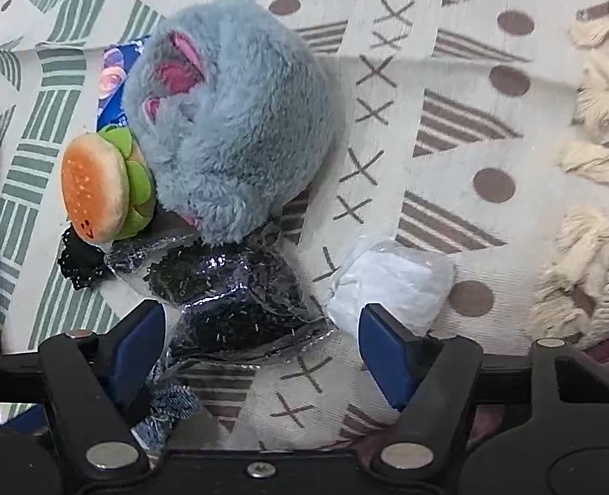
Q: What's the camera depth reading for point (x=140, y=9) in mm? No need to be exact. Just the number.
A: 276
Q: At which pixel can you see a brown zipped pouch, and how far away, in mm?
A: Not in frame
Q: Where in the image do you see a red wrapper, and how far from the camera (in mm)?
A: Red wrapper not visible
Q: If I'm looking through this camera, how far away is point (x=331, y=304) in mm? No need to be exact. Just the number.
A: 185
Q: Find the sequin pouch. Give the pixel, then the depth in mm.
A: (x=239, y=292), 199 mm
